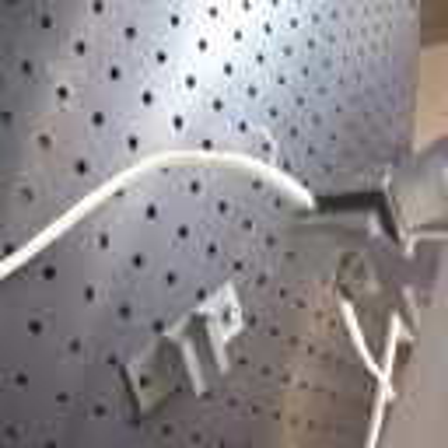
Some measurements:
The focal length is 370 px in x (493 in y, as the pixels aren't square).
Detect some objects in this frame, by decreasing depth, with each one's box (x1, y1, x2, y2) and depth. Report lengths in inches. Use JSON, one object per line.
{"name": "metal pegboard", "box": [0, 0, 420, 448], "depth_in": 13.4}
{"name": "metal bracket", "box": [126, 284, 245, 413], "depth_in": 9.2}

